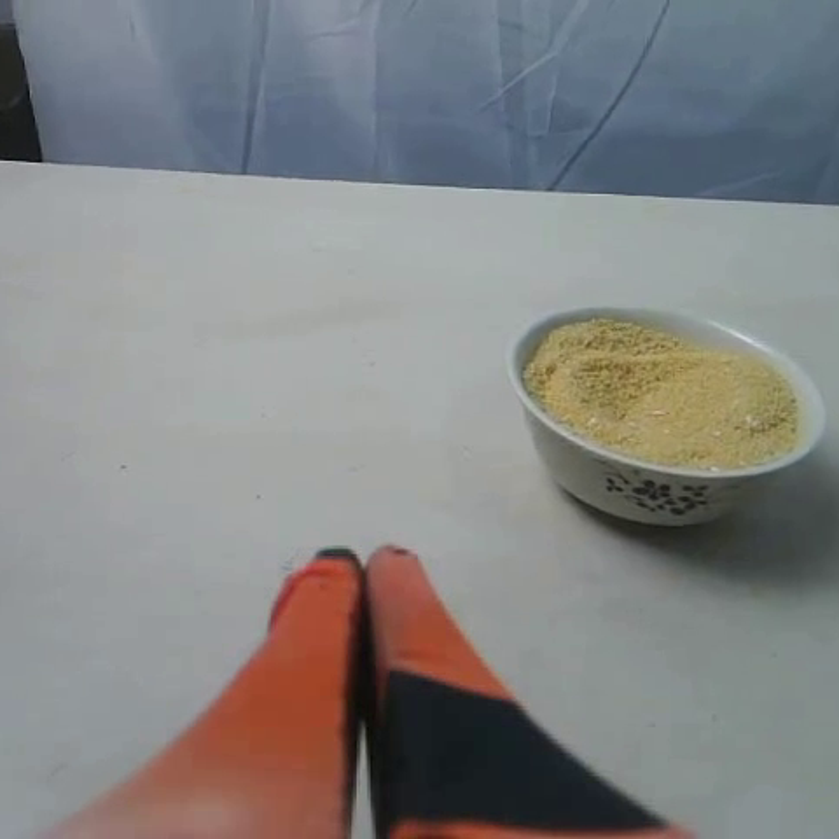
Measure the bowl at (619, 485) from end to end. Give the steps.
Real span ≈ 11.9 cm
Edges: (526, 416), (824, 416)
Span in pixels = 824 − 526 = 298 px
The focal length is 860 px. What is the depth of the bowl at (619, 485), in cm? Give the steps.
Depth = focal length × real span ÷ span in pixels = 860 × 11.9 ÷ 298 = 34.3 cm
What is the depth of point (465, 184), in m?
0.797
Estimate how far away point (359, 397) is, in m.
0.438
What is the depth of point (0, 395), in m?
0.434
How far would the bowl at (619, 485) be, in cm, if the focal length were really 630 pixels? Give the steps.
Depth = focal length × real span ÷ span in pixels = 630 × 11.9 ÷ 298 = 25.2 cm
